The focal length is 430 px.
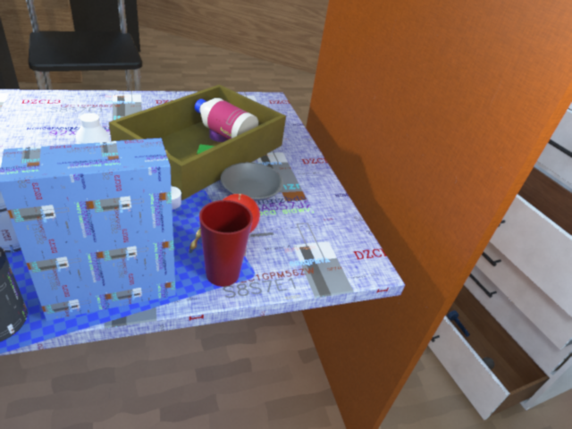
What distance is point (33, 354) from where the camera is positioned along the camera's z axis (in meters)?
1.245

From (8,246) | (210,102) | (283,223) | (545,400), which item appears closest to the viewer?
(8,246)

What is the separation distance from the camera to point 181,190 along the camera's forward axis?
76.0 cm

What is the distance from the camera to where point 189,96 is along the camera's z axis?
3.069ft

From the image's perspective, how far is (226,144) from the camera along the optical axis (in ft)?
2.629

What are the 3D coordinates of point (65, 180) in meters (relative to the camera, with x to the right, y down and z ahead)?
(-0.225, -0.034, 0.436)

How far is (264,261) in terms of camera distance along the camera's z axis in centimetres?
68.5

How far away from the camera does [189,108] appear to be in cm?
95.3

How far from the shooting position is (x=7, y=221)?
0.590 m

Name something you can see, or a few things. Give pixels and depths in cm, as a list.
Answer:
- cup (224, 245): 56.6 cm
- box (92, 222): 47.9 cm
- bowl (252, 180): 84.7 cm
- bottle (225, 117): 87.6 cm

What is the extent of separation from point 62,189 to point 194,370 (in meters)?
0.968

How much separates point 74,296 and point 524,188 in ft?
3.969

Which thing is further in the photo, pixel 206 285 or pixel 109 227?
pixel 206 285

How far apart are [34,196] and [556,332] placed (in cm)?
118.7

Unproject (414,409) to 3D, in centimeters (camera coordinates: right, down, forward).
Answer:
(38.3, 58.2, 127.1)

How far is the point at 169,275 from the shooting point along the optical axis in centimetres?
57.7

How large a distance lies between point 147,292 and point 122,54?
1.632 metres

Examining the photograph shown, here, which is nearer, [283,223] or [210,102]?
[283,223]
